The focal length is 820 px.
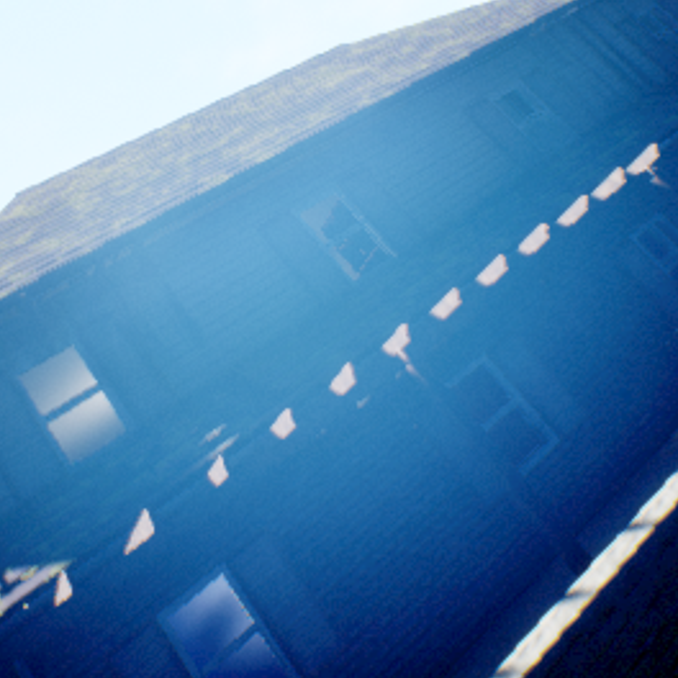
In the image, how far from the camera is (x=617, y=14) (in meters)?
17.9

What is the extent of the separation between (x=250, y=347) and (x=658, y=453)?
613 cm

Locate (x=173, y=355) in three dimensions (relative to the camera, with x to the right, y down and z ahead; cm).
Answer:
(-234, 19, 1158)

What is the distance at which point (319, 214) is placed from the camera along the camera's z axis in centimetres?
1694

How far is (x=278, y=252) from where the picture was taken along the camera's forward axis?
1274 centimetres

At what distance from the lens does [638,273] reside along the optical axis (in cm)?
1480

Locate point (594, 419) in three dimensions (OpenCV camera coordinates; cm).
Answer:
(371, 105, 1335)

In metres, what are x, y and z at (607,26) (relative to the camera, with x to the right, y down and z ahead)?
(5.76, -6.76, 17.59)

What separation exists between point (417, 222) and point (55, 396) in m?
7.33

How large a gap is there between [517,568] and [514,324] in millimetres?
3585

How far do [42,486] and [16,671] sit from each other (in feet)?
6.40

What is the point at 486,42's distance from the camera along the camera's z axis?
16.0m

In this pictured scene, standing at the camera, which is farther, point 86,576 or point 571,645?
point 86,576

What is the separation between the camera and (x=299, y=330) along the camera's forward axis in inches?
480

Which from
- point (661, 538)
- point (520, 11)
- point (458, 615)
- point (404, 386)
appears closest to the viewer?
point (661, 538)

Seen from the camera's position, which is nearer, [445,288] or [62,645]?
[62,645]

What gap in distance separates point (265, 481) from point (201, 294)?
278 cm

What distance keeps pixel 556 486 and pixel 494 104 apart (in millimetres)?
7033

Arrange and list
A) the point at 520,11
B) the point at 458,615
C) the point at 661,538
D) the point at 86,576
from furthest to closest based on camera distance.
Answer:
the point at 520,11 > the point at 458,615 > the point at 86,576 > the point at 661,538

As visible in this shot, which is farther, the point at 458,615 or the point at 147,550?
the point at 458,615

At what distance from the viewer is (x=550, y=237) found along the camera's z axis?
11094mm

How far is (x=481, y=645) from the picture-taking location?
1113 cm

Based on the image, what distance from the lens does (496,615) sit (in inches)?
460
